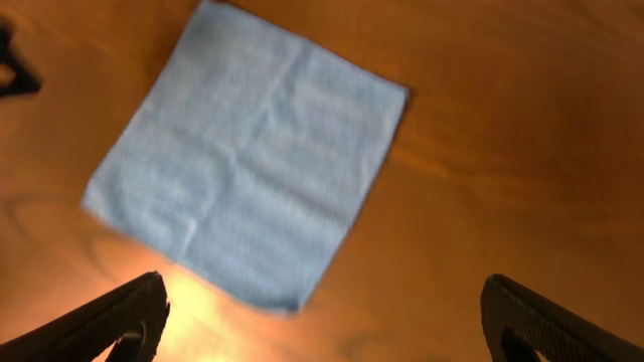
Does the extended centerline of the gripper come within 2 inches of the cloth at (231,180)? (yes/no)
no
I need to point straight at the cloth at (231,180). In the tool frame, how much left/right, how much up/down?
left 4.1 inches; down 3.5 inches
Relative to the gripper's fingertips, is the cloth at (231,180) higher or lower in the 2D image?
higher
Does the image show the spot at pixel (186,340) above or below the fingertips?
below
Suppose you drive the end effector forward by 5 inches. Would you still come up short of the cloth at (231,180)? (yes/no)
yes
